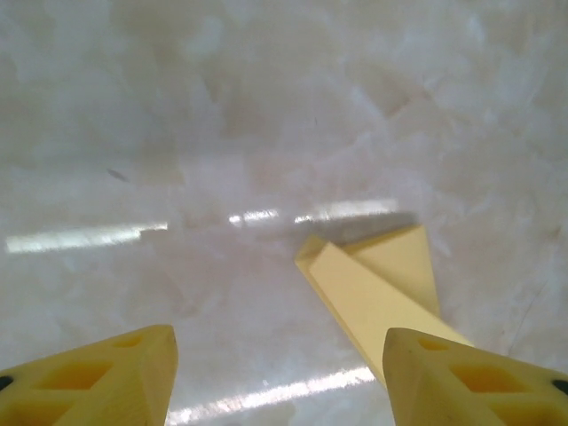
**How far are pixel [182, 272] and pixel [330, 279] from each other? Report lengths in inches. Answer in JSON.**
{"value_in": 2.9}

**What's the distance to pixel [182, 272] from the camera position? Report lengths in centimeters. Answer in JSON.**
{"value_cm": 17.5}

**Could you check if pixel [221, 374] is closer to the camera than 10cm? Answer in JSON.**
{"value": false}

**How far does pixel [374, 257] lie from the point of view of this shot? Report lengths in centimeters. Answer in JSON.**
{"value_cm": 18.0}

